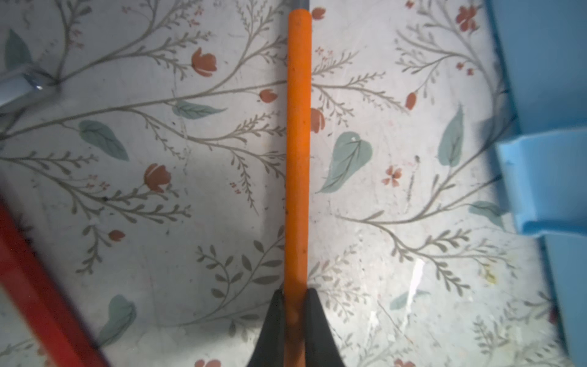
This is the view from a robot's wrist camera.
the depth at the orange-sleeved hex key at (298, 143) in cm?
9
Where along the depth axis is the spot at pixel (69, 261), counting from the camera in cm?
9
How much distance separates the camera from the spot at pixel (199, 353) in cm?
10
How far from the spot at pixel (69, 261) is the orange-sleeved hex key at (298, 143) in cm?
11
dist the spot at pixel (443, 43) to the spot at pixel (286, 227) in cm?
12
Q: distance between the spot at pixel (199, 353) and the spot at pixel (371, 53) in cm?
16
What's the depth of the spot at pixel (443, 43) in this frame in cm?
11
